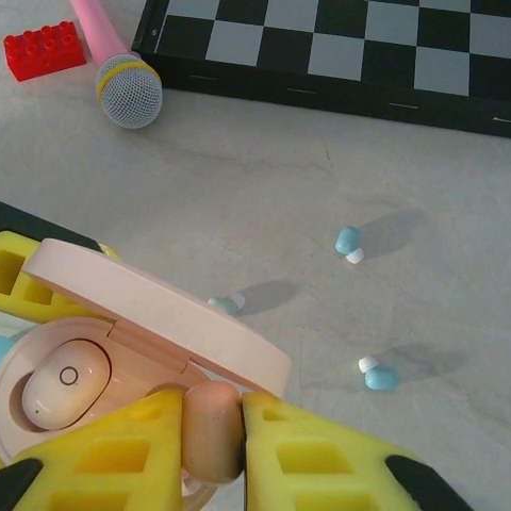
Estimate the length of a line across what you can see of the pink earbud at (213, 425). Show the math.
Real size ≈ 1.9 cm
Opposite edges: (213, 381), (213, 483)
Apparent size = 483 - 381 = 102 px
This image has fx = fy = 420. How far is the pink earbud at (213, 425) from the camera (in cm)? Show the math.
Distance from the camera = focal length · real size / apparent size = 420 · 1.9 / 102 = 7.8 cm
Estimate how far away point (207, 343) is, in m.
0.072
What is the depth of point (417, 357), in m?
0.291
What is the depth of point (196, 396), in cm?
8.3
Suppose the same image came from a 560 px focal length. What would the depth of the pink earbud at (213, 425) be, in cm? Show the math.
Distance from the camera = focal length · real size / apparent size = 560 · 1.9 / 102 = 10.4 cm
